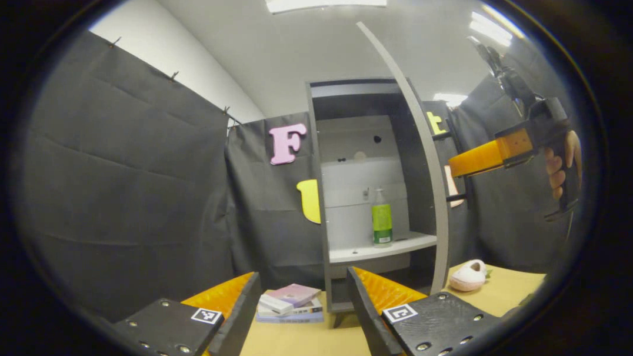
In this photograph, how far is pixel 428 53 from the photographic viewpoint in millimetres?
1540

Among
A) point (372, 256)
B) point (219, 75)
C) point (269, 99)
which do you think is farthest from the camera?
point (269, 99)

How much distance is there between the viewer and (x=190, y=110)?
0.994m

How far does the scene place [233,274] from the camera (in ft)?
3.307

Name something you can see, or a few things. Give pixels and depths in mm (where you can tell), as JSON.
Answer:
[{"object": "pink slipper", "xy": [468, 275]}, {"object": "bottle", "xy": [382, 219], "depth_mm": 580}, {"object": "pale tabletop", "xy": [299, 347]}, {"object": "cabinet", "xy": [369, 194], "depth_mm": 824}]

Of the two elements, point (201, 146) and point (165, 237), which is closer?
point (165, 237)

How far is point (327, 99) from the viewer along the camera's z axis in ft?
2.213

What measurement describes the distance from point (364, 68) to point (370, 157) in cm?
235.7

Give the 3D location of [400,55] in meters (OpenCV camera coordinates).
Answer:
(1.134, -1.745, 1.725)

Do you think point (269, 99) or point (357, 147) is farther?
point (269, 99)

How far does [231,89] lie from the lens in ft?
7.355

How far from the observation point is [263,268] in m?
1.029

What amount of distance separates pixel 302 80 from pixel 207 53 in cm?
156.2

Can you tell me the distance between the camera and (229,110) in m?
1.517

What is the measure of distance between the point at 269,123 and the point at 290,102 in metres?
2.058

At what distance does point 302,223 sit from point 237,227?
17.07 inches

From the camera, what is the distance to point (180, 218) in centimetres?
78.2

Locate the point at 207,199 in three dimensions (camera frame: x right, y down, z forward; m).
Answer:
(-0.677, 0.157, 1.027)
